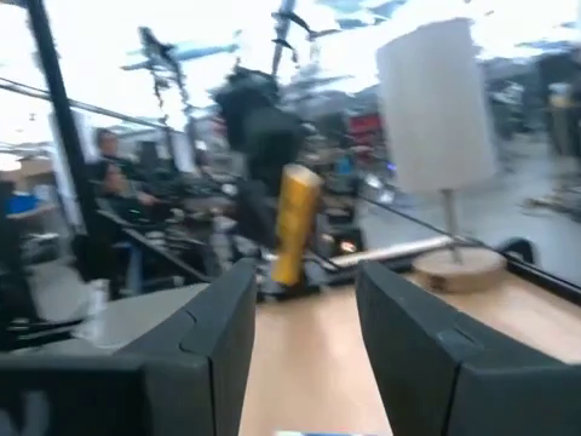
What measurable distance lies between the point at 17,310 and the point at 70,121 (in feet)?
1.348

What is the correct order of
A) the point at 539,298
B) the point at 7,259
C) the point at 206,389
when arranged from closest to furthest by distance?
the point at 206,389, the point at 539,298, the point at 7,259

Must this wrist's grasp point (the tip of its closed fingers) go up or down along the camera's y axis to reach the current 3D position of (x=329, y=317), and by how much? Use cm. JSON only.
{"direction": "down", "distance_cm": 14.4}

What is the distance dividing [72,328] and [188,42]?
3418mm

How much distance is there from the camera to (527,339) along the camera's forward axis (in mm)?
476

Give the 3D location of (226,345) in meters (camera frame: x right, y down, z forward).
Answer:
(-0.011, 0.022, 0.068)

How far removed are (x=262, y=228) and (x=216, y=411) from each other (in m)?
0.328

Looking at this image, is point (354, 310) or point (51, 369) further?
point (354, 310)

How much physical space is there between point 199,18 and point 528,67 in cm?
319.8

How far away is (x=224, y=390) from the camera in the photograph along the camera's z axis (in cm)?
6.9

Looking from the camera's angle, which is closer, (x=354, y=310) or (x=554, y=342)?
(x=554, y=342)

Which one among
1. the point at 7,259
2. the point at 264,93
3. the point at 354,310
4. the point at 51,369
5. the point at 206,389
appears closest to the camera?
the point at 51,369

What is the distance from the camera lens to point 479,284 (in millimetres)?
646

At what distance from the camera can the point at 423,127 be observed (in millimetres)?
598

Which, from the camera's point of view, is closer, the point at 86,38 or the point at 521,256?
the point at 521,256

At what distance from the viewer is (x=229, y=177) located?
401mm

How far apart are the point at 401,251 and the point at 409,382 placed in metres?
0.773

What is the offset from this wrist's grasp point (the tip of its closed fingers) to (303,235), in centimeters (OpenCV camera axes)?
(0.7, -0.2, 25.1)

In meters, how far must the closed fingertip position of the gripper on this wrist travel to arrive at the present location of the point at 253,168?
0.300

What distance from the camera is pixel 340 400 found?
17.07 inches

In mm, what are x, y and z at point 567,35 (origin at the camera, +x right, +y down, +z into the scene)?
(2449, -1617, 3599)

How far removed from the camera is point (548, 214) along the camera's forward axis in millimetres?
3589

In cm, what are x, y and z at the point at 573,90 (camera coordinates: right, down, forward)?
(252.4, -114.4, 363.8)

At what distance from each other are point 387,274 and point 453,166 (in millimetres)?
564

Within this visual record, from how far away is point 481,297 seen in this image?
60.9 centimetres

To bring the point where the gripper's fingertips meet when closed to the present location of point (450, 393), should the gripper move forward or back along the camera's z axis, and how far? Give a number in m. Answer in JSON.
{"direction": "back", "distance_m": 0.045}

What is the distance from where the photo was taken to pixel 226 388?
7.0 cm
